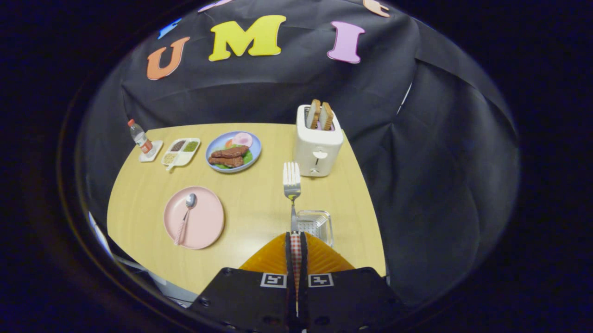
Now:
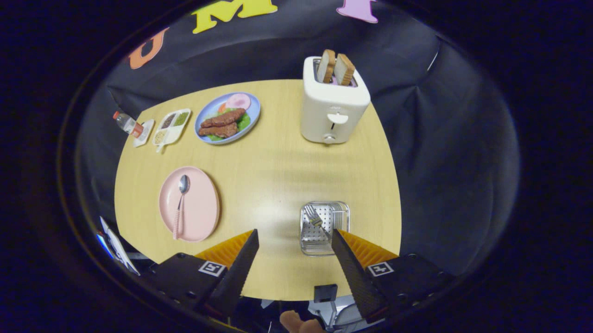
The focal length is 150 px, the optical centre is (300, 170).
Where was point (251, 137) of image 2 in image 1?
[254, 169]
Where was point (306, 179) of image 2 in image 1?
[297, 203]
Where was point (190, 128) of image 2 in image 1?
[199, 156]
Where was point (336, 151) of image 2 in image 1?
[320, 182]
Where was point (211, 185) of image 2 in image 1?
[218, 203]
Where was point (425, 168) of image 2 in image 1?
[405, 196]
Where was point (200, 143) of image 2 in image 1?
[209, 169]
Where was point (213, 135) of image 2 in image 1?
[221, 164]
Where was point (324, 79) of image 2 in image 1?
[311, 126]
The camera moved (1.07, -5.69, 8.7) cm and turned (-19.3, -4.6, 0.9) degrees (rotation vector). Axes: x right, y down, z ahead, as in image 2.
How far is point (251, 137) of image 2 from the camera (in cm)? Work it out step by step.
Match in image 1: (254, 169)
Lens distortion: too large to triangulate
Estimated depth ≈ 36.6 cm
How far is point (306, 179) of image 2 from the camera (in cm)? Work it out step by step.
Match in image 1: (297, 203)
Lens distortion: too large to triangulate
Estimated depth ≈ 33.7 cm
